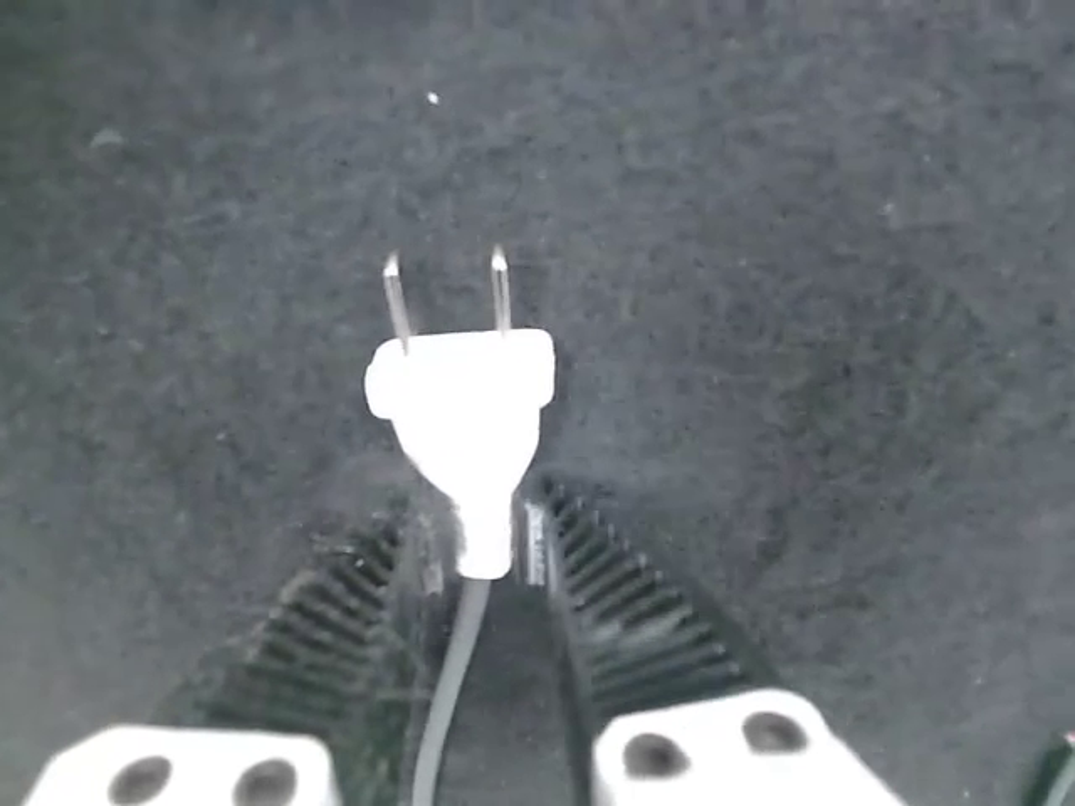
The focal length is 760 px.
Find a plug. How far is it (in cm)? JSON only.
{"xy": [462, 393], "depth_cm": 10.5}
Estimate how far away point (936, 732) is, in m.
0.139
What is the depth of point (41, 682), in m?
0.126
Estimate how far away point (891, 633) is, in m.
0.129
